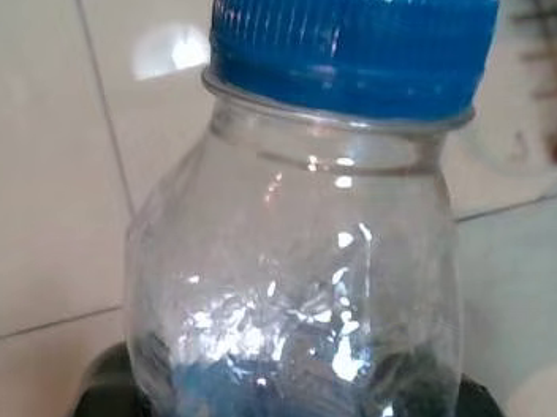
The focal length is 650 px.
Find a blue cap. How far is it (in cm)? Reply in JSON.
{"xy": [356, 16], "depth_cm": 6.1}
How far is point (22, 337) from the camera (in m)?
0.65
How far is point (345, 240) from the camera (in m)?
0.07
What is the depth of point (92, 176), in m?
0.67
